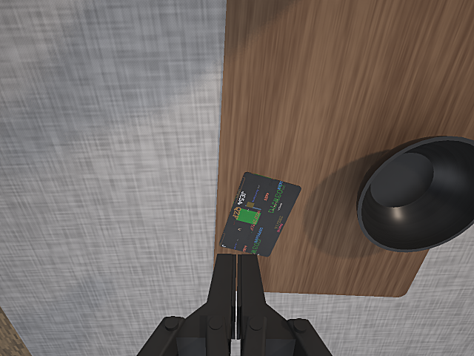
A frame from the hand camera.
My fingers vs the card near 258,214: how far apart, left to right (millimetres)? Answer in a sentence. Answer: The arm's lateral step to align the jaws with the card near 258,214 is 19 millimeters to the right.
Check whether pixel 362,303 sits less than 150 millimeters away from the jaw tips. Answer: No.
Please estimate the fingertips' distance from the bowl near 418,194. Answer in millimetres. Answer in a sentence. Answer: Distance from the claw tips to the bowl near 418,194 is estimated at 199 millimeters.
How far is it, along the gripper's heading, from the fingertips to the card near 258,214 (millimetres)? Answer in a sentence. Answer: Depth-wise, along the approach, the card near 258,214 lies in front of the fingers by 112 millimeters.
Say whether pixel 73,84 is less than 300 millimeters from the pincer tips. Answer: Yes.
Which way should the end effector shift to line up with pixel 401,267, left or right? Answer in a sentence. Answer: Relative to my fingers, pixel 401,267 is on my right.
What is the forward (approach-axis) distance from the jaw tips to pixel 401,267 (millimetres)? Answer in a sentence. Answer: The approach depth from the fingertips to pixel 401,267 is about 118 millimeters.
